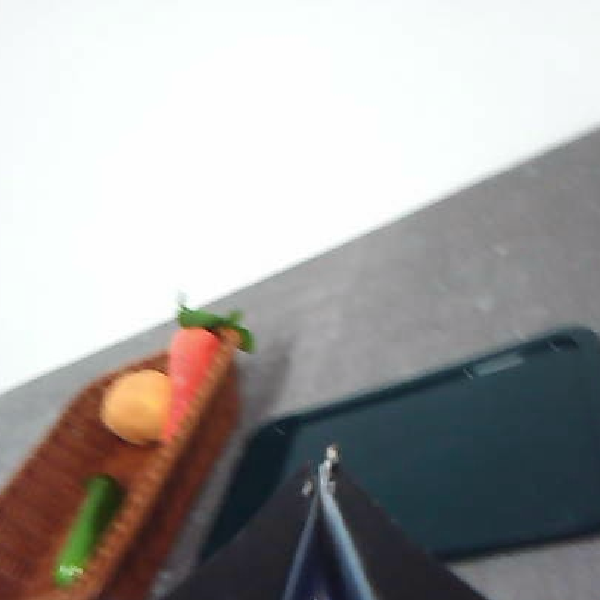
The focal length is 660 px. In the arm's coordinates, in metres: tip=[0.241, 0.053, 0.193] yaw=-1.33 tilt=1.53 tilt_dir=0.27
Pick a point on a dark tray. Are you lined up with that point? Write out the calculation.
Dark tray: pixel (484, 441)
Going straight down, the gripper lands: below the image
Offset right in the image ≈ 0.030 m
Offset up in the image ≈ 0.224 m
Image right, in the arm's axes = (cos(yaw), sin(yaw)) = (cos(-1.33), sin(-1.33)) = (0.238, -0.971)
Image up, in the arm's axes = (-sin(yaw), cos(yaw)) = (0.971, 0.238)
Move = offset right · image right + offset up · image up = 0.030 · (0.238, -0.971) + 0.224 · (0.971, 0.238) = (0.225, 0.024) m
Target = tip + move = (0.241, 0.053) + (0.225, 0.024) = (0.466, 0.077) m
Length of the move = √(0.225² + 0.024²) = 0.226 m
Lined up (within 0.02 m)? 0.226 ≥ 0.02, so no
